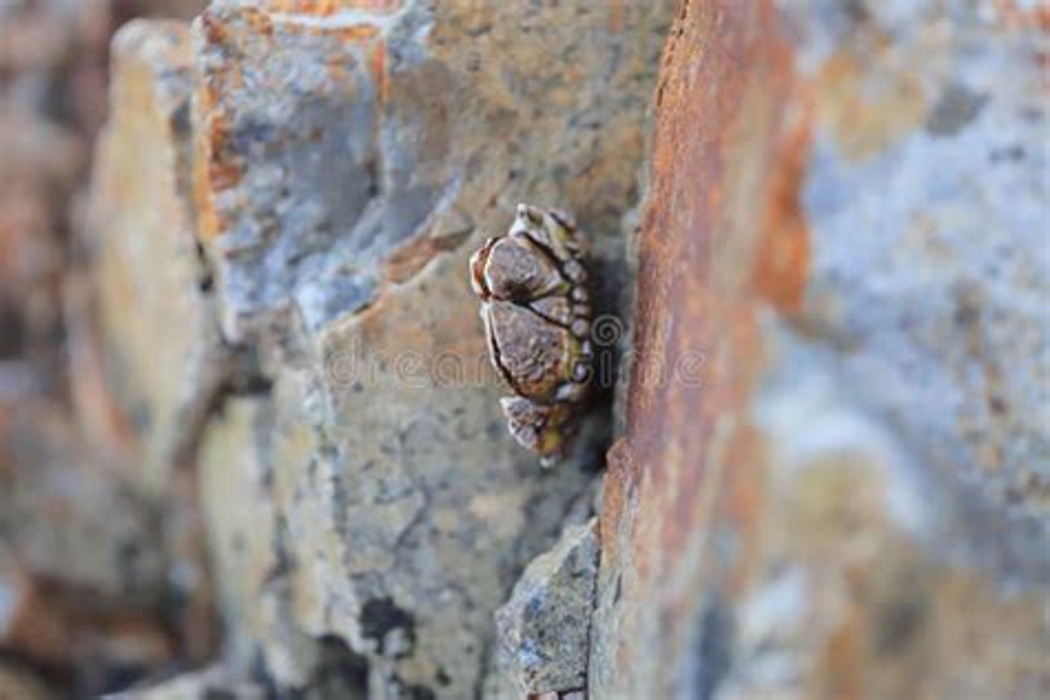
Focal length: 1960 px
The 3D distance between the barnacle shell at (537, 324) and pixel (421, 145) comes to 3.7 cm.
The distance from pixel (780, 430) to pixel (807, 313) is 1.3 cm.
Between the barnacle shell and pixel (807, 313), the one lying at greater depth is the barnacle shell.
Pixel (780, 430) sits 20.8 cm from the camera.
Pixel (421, 145) is at a depth of 28.0 cm.
